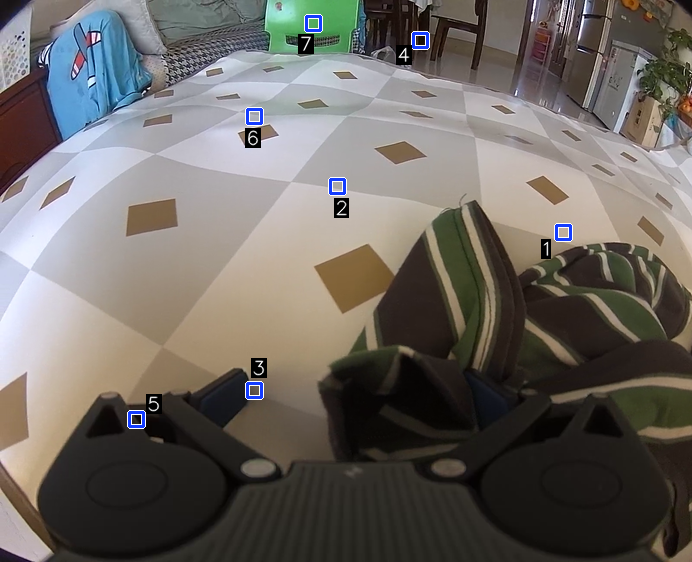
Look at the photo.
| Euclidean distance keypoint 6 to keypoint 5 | 435 mm |
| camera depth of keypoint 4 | 2126 mm |
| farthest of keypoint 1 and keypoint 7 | keypoint 7 |
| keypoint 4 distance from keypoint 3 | 3117 mm |
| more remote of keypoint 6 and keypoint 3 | keypoint 6 |
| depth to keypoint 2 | 269 mm |
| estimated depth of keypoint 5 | 69 mm |
